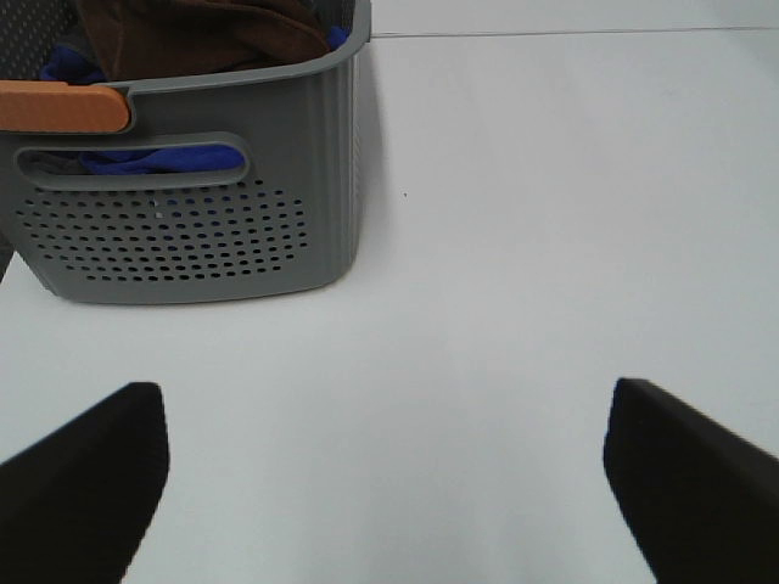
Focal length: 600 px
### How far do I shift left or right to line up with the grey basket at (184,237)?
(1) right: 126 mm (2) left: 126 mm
(2)

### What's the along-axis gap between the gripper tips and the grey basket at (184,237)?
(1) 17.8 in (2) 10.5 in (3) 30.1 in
(2)

